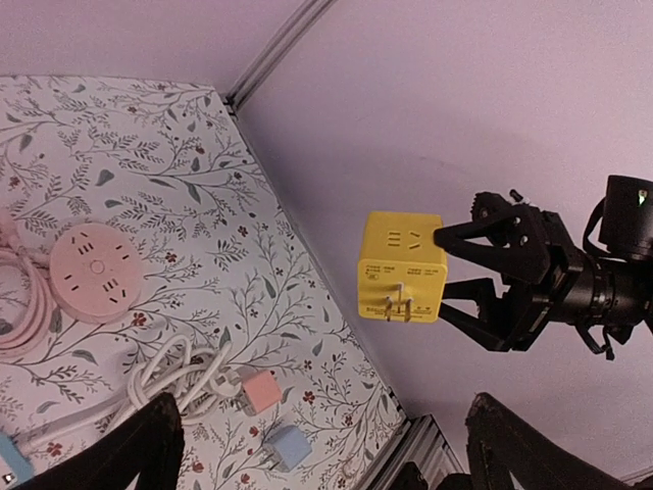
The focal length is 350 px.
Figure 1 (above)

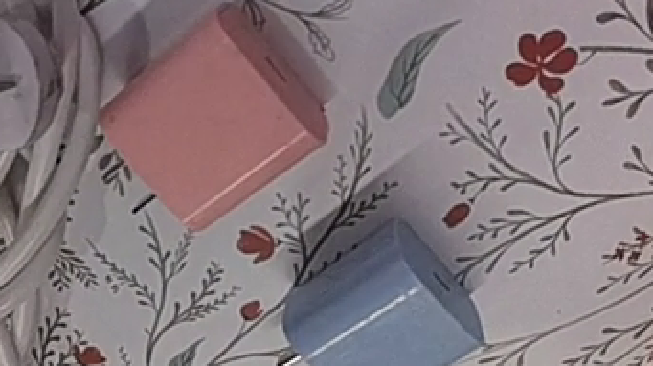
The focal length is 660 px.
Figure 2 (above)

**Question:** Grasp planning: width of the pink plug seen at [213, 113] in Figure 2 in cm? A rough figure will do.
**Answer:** around 5cm

